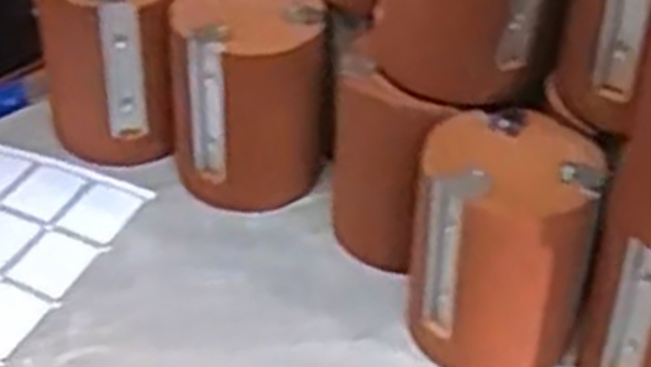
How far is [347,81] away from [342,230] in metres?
0.09

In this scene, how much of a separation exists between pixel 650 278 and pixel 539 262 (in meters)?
0.05

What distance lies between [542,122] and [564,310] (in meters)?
0.09

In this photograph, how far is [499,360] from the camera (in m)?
0.56

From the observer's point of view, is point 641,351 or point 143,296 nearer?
point 641,351

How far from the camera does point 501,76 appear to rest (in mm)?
565

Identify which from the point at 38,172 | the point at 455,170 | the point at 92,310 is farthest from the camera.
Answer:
the point at 38,172

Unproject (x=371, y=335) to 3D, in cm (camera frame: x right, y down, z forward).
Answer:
(2.1, 7.2, 58.7)

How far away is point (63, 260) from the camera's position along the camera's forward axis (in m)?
0.62

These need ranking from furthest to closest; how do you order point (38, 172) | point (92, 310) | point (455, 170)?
1. point (38, 172)
2. point (92, 310)
3. point (455, 170)

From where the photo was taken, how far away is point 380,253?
0.63 m

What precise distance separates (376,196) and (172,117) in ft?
0.41

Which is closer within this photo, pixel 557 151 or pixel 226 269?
pixel 557 151

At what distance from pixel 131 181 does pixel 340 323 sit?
0.15m

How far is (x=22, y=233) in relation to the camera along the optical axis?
2.080 feet

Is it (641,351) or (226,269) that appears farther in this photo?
(226,269)

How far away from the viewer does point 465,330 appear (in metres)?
0.56

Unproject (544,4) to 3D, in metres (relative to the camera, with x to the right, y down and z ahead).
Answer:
(0.098, -0.080, 0.554)

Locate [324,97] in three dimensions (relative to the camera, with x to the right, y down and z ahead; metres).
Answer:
(0.000, -0.044, 0.636)

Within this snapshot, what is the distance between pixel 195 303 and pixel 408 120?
137 mm

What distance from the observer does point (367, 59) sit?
0.59m

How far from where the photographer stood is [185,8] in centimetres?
63.3

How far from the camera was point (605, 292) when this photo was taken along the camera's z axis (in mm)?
539
